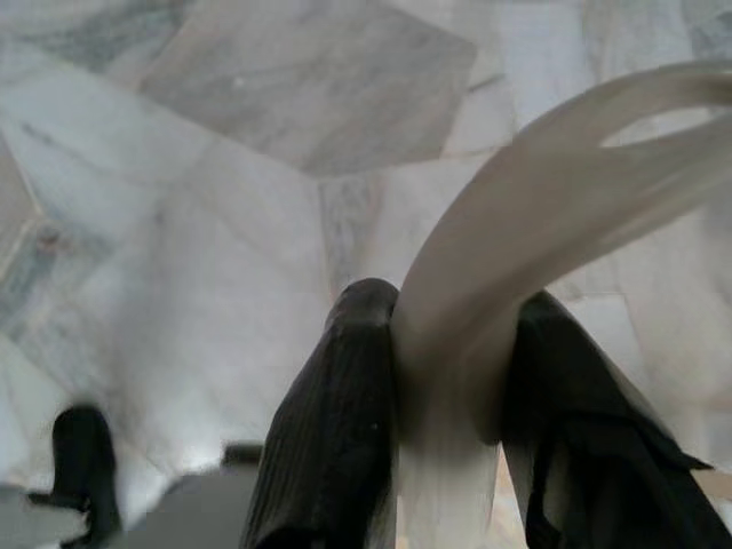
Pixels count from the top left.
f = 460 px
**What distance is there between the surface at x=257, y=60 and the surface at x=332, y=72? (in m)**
My estimate is 0.115 m.

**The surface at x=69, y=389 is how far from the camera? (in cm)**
It's 61.2 cm away.

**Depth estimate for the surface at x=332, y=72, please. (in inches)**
It's about 27.7 in away.

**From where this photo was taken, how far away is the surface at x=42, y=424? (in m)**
0.605 m, roughly.

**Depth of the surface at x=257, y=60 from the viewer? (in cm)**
70.0 cm or so.

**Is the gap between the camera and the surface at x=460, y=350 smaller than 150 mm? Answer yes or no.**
yes

